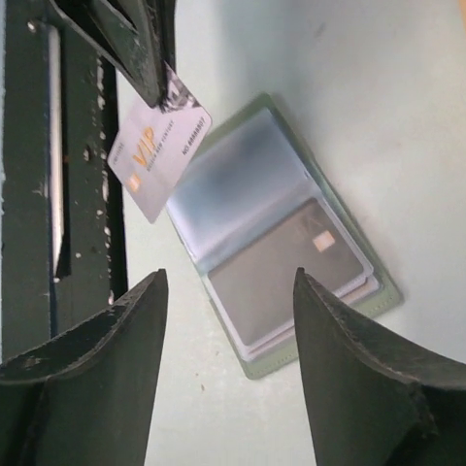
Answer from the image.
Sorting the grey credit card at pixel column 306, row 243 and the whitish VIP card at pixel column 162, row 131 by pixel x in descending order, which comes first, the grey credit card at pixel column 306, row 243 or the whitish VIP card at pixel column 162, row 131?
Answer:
The grey credit card.
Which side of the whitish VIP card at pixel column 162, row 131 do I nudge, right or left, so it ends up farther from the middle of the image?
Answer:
Right.
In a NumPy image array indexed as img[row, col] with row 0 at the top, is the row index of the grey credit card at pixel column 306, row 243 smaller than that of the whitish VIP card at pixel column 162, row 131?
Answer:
No.
